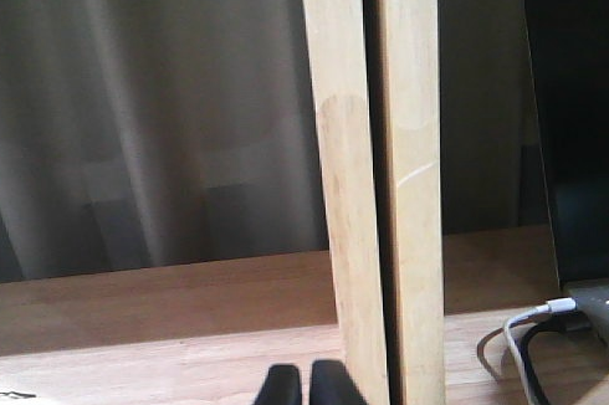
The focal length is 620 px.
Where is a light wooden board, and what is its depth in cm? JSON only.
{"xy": [332, 0], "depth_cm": 19.3}
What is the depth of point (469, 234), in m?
0.56
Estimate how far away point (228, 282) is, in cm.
53.2
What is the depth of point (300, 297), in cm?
49.3
